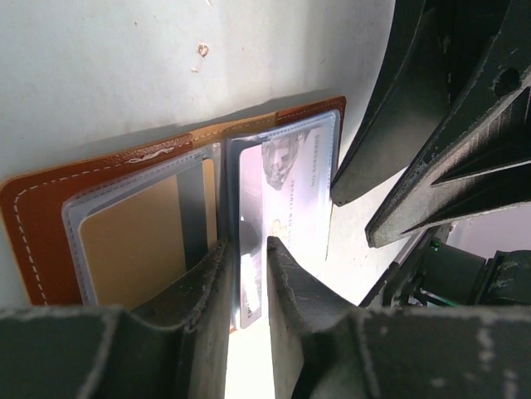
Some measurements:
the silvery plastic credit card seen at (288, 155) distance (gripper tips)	41 mm.
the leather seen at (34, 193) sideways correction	52 mm to the left.
